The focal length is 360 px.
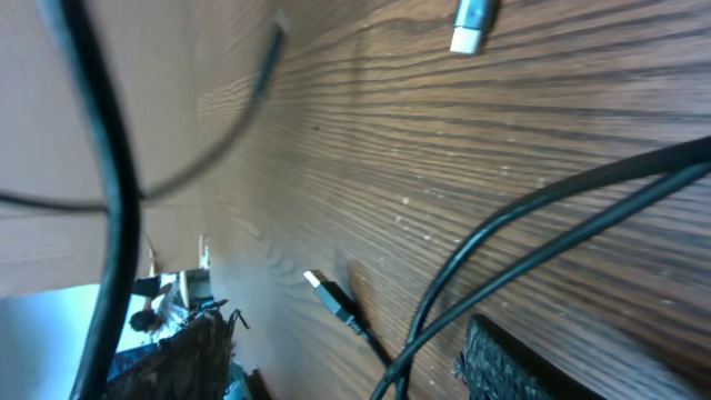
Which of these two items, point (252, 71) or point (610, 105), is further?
point (252, 71)

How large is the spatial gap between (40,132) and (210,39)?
38.4 cm

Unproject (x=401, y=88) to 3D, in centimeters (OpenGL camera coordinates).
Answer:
(2.1, 4.8, -15.7)

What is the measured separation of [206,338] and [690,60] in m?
0.12

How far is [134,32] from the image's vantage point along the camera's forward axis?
0.69 meters

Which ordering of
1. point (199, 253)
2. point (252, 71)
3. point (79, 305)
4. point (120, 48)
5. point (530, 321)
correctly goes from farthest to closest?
point (79, 305) > point (199, 253) > point (120, 48) > point (252, 71) > point (530, 321)

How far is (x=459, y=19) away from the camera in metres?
0.12

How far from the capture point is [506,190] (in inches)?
4.54

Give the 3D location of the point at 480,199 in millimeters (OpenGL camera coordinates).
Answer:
(44, 0, -125)

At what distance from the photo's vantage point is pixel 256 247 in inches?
16.18

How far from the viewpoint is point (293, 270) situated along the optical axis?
304 millimetres

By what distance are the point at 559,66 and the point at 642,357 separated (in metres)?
0.08

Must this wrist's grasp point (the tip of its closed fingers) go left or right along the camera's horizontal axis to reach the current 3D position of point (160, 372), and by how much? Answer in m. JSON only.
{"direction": "left", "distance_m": 0.034}

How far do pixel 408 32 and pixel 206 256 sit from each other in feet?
2.55

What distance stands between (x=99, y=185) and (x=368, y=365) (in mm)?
719

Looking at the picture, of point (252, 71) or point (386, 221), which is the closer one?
point (386, 221)

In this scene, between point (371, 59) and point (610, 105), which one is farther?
point (371, 59)

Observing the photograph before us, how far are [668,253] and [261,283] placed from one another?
378 millimetres

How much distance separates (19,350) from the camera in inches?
117.51

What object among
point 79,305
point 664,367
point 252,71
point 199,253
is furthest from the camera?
point 79,305

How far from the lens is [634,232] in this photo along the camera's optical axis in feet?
0.28

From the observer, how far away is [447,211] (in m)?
0.14

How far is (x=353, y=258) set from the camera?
20.8cm

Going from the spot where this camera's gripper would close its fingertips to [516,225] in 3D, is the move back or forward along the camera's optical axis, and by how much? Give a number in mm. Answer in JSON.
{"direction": "forward", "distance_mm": 18}

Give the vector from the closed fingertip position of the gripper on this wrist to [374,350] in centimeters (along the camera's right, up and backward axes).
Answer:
(1.3, -4.8, -10.1)

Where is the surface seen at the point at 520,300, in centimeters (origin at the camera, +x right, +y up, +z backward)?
(5.3, -3.3, -11.4)

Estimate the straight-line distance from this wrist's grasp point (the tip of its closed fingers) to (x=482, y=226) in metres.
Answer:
0.06
